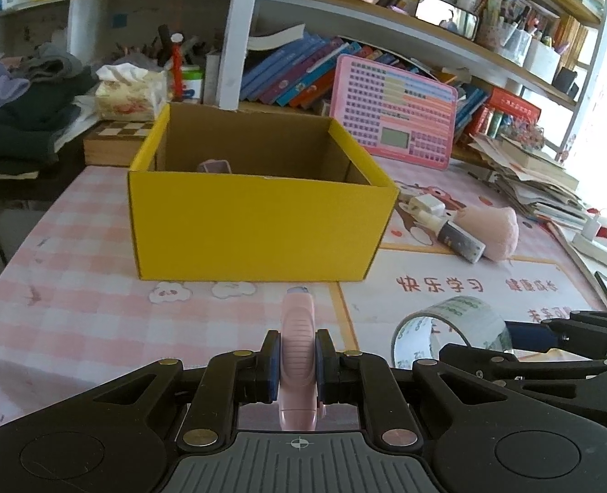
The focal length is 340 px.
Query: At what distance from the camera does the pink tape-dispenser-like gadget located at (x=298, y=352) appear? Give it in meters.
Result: 0.115 m
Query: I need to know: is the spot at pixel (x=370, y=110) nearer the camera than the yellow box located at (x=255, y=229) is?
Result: No
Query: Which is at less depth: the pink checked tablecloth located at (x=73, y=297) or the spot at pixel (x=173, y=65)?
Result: The pink checked tablecloth located at (x=73, y=297)
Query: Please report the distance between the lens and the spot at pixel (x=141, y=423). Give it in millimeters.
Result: 59 mm
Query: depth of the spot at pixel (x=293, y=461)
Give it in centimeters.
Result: 5.3 cm
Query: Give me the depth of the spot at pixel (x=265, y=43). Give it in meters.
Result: 0.620 m
